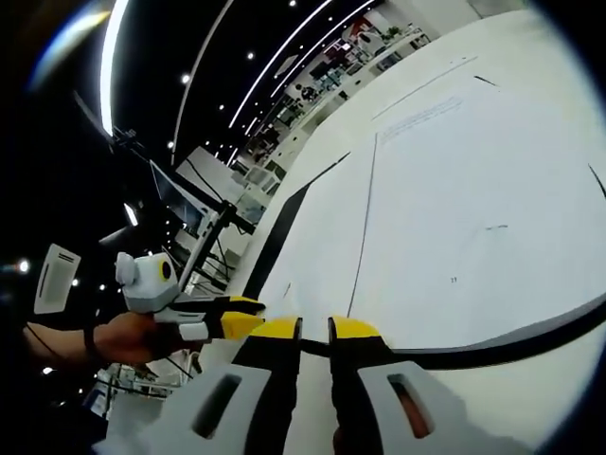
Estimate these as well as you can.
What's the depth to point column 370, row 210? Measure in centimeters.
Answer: It's roughly 18.2 centimeters from the lens.
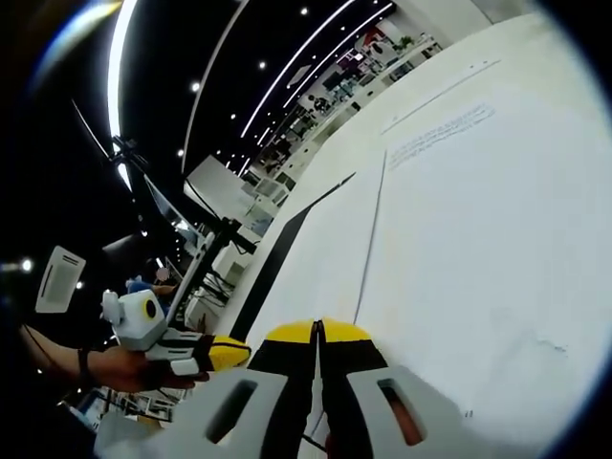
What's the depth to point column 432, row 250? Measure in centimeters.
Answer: It's roughly 9.8 centimeters from the lens.
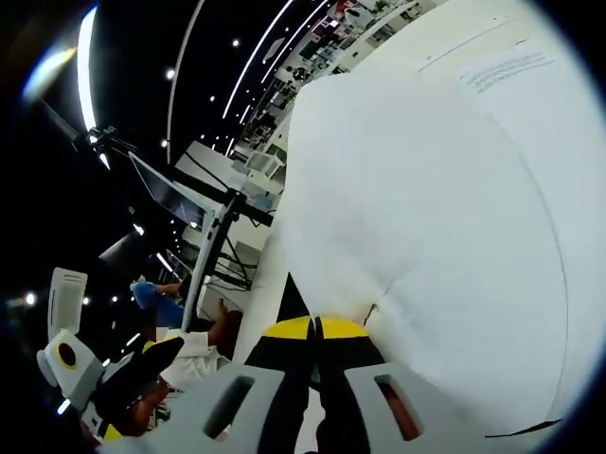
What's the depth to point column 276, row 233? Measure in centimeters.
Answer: It's roughly 43.5 centimeters from the lens.
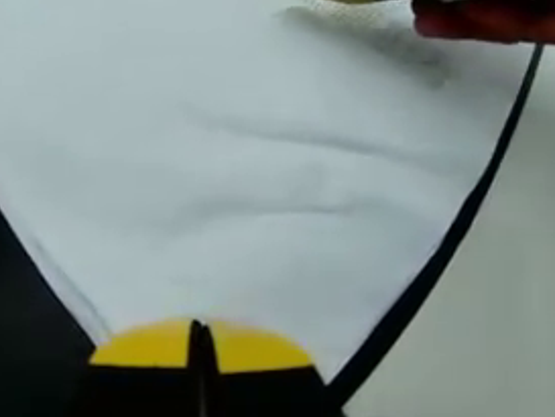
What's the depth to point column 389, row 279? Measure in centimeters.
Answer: It's roughly 15.0 centimeters from the lens.
